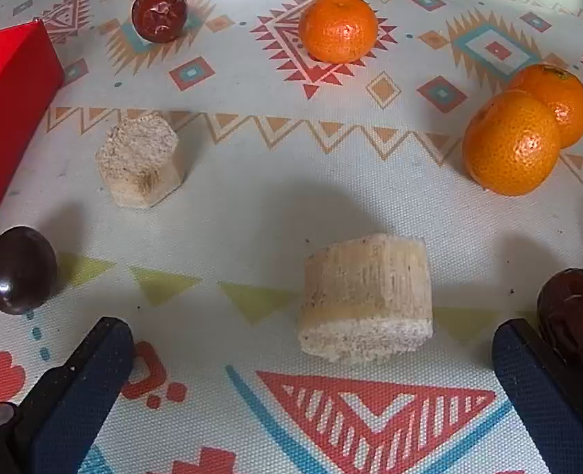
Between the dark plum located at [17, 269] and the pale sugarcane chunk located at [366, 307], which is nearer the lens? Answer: the pale sugarcane chunk
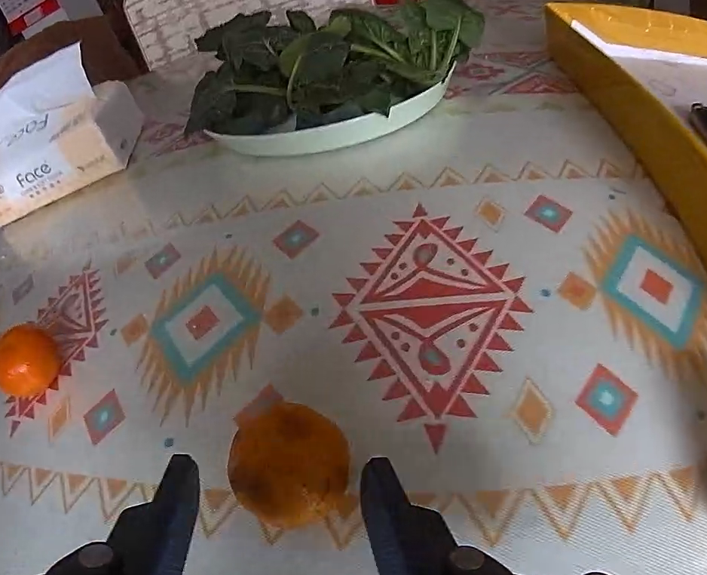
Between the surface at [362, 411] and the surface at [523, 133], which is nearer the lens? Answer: the surface at [362, 411]
